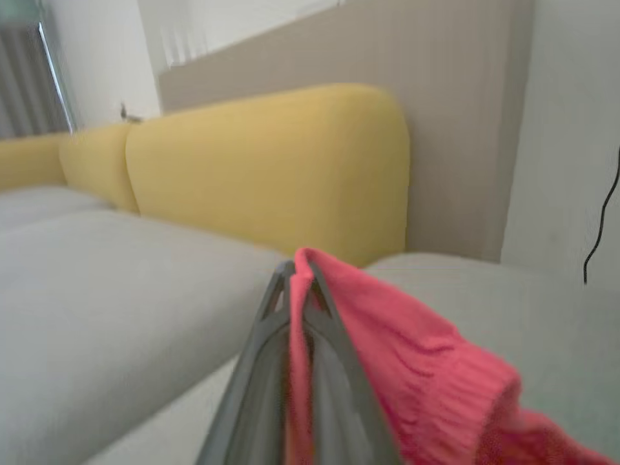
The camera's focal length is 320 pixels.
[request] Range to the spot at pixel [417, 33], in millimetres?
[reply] Approximately 753 mm
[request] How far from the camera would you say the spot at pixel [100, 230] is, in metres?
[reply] Approximately 0.881 m
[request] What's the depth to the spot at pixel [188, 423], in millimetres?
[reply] Approximately 270 mm
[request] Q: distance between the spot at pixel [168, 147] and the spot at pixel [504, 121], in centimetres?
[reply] Approximately 96.4 cm
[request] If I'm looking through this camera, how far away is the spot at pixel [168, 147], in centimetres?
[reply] Approximately 103.9 cm
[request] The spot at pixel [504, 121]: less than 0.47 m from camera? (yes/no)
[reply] No
